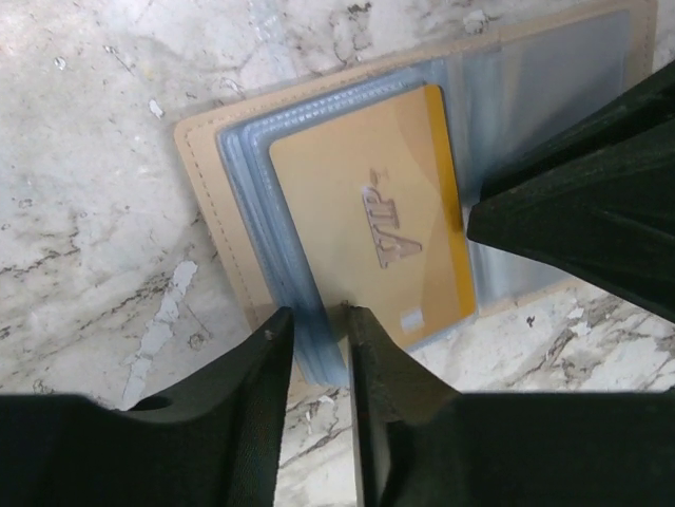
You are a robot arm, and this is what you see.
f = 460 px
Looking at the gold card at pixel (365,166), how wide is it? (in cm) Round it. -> Roughly 5 cm.
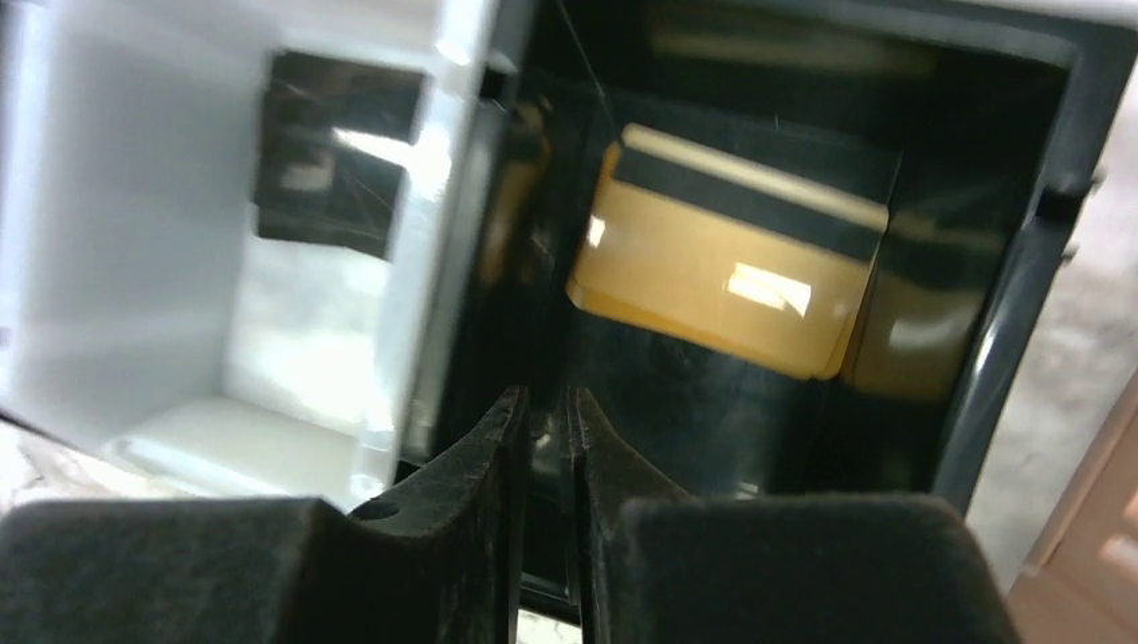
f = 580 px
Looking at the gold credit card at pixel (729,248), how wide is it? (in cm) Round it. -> Roughly 6 cm.
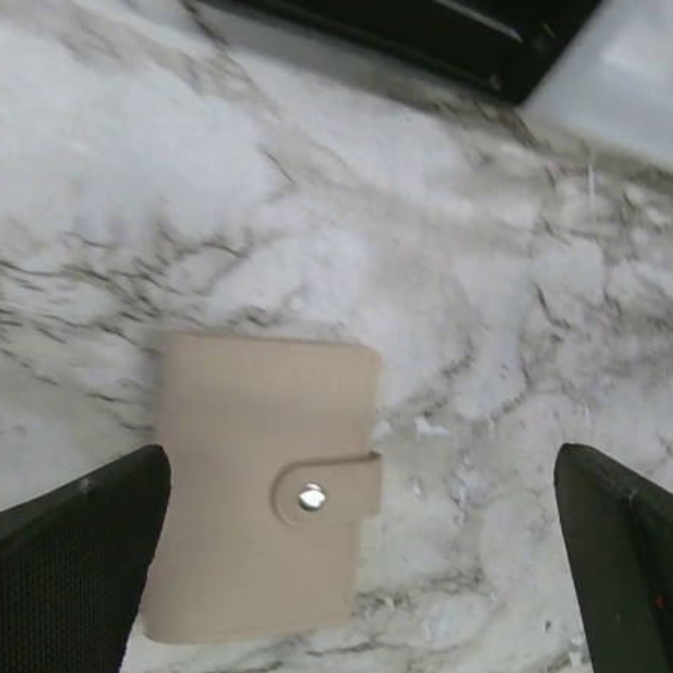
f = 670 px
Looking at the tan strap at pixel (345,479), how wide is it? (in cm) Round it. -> Roughly 2 cm.
